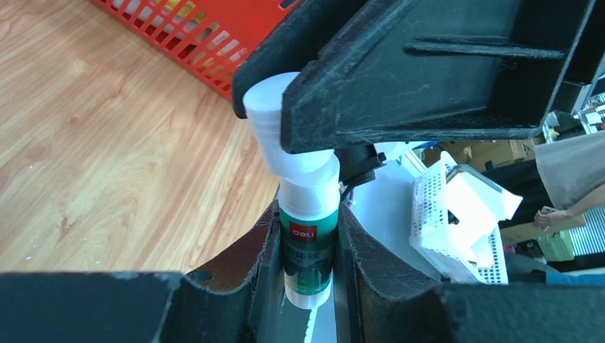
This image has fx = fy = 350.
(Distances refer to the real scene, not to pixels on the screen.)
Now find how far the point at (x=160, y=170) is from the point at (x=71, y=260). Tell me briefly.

Close to 131 mm.

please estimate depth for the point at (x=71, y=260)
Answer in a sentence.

Its depth is about 324 mm.

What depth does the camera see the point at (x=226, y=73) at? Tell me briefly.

Roughly 474 mm.

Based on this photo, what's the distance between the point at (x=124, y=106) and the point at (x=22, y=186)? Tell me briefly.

Just about 136 mm.

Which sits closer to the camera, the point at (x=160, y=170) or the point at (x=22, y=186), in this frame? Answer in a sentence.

It's the point at (x=22, y=186).

